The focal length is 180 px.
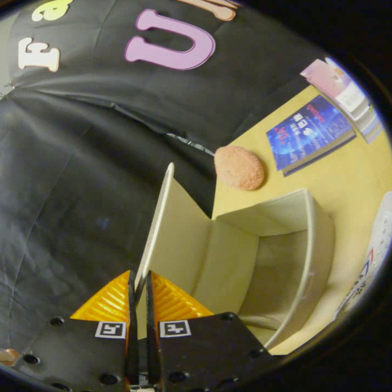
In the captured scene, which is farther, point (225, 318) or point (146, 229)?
point (146, 229)

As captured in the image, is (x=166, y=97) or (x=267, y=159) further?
(x=166, y=97)

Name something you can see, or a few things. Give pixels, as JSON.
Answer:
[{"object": "tabletop", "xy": [338, 180]}, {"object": "storage box", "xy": [278, 261]}]

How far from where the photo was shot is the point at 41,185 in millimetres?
486

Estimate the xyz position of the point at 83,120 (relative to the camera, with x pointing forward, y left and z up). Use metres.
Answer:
(0.647, 0.497, 0.426)

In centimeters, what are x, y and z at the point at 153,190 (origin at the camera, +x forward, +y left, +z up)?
(69.7, 16.9, 2.4)

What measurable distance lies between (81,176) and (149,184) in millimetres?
275

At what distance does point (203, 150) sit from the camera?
90.9cm

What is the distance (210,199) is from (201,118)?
42.4 cm

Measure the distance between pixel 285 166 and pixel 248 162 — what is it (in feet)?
0.386

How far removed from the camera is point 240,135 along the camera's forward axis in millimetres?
798

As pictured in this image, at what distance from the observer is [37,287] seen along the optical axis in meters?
0.363

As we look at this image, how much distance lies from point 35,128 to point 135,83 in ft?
1.711

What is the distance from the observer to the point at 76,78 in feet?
1.740

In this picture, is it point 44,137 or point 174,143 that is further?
point 174,143

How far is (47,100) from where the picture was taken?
566 millimetres

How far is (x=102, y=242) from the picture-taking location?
0.549m

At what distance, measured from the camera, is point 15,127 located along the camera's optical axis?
0.459 m
